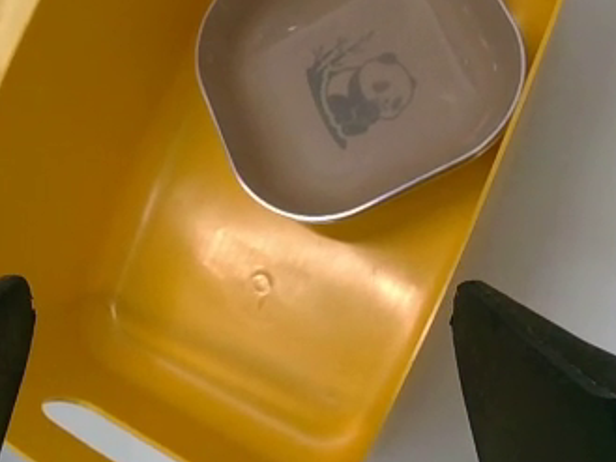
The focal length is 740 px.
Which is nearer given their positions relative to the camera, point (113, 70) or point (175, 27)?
point (113, 70)

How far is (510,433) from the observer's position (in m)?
0.117

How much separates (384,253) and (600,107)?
122 mm

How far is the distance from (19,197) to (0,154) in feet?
0.083

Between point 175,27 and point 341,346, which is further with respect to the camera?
point 175,27

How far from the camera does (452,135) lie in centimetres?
34.7

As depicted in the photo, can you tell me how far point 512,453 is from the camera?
11.6cm

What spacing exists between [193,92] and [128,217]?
7.9 cm

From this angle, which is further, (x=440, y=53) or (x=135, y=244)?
(x=135, y=244)

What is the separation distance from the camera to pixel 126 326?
1.311ft

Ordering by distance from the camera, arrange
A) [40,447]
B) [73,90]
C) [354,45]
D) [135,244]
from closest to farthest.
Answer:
[40,447], [73,90], [354,45], [135,244]

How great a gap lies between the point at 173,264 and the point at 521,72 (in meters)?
0.202

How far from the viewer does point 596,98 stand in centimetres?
35.2

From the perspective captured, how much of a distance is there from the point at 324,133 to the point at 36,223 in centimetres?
14.8

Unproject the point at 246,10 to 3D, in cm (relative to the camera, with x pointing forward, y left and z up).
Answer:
(37.6, 3.2, 11.5)

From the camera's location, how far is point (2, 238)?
0.336 m

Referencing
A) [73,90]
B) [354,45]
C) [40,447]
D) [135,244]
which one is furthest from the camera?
[135,244]

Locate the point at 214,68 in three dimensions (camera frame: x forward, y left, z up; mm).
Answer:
(373, 48, 84)

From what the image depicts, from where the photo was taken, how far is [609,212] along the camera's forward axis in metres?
0.341

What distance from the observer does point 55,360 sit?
1.168ft

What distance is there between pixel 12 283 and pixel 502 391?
91mm

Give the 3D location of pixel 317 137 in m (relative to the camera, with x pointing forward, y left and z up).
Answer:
(0.367, -0.004, 0.047)

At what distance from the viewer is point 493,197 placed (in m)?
0.358
